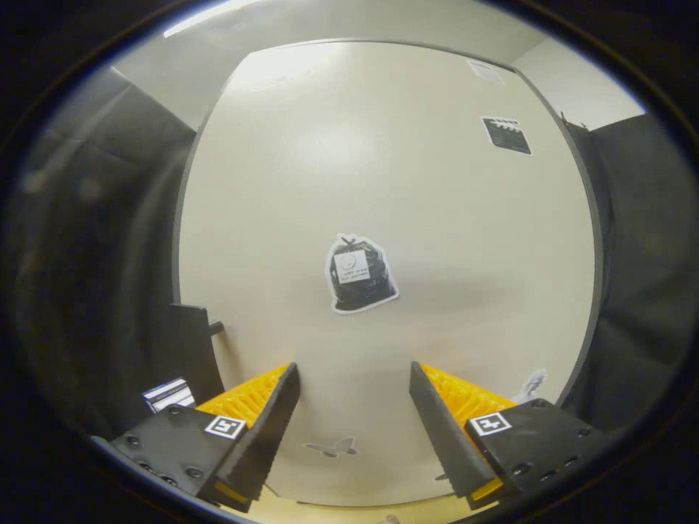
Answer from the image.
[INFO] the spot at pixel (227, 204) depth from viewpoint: 0.163 meters
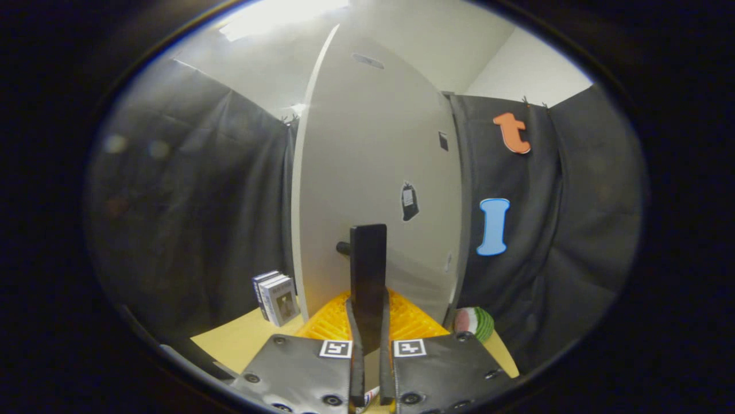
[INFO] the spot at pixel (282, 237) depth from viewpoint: 1.065 meters
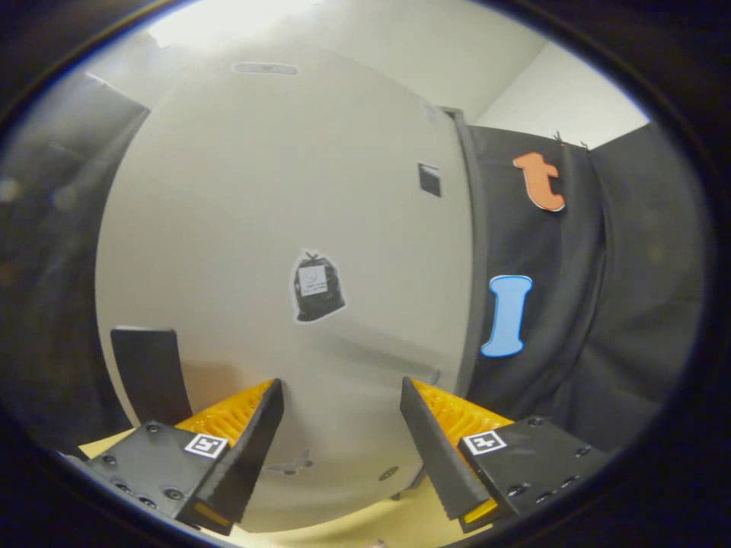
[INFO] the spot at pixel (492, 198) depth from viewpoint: 0.672 meters
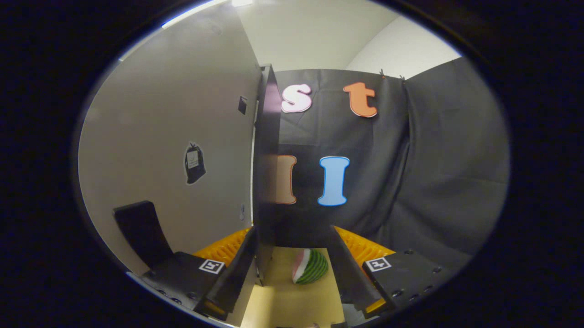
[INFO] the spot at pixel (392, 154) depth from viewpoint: 0.609 meters
